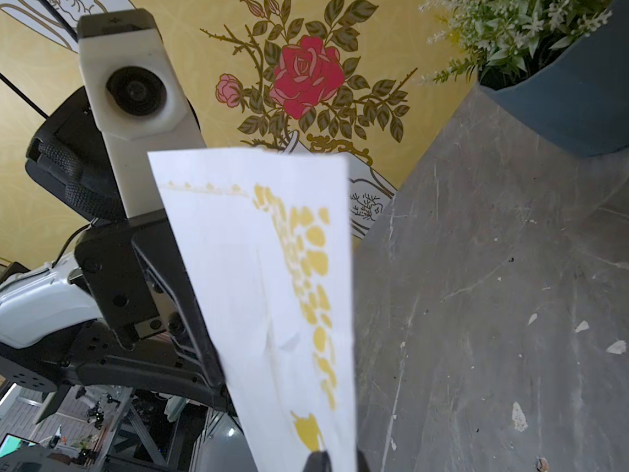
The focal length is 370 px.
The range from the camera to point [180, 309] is 169 mm.
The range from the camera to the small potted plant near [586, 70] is 271 mm.
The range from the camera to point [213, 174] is 91 mm.
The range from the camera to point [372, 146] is 680 mm.
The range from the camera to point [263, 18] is 595 mm.
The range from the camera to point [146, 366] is 421 mm.
